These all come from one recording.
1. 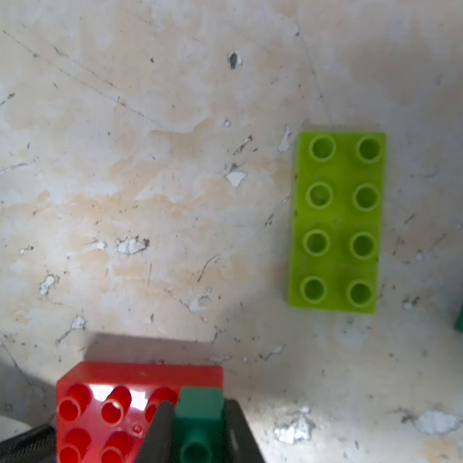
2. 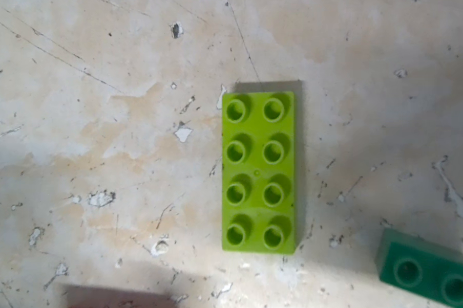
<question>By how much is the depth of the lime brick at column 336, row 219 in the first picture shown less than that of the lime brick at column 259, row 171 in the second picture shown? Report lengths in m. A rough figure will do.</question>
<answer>0.04m</answer>
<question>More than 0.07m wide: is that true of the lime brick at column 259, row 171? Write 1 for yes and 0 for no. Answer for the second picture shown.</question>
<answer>0</answer>
